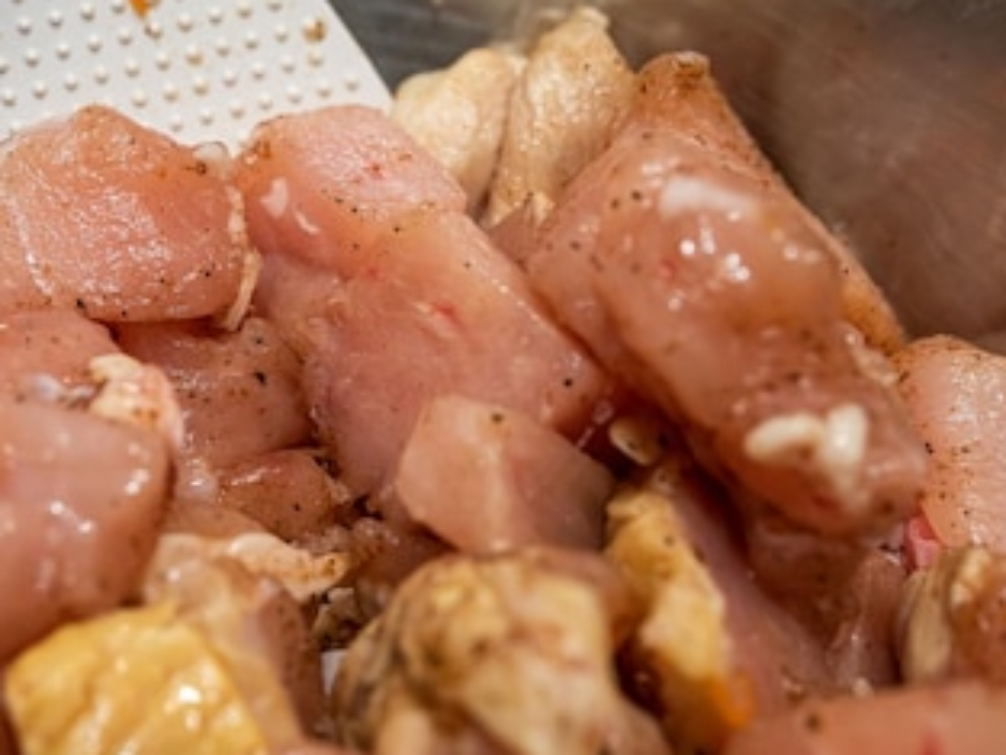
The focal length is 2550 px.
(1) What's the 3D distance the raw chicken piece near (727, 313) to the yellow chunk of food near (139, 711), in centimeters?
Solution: 8.3cm or so.
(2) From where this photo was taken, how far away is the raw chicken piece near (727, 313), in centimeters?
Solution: It's roughly 30.0cm from the lens.
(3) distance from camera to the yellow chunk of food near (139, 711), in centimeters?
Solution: Maybe 28.7cm.
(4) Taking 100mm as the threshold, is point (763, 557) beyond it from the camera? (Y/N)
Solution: Y.
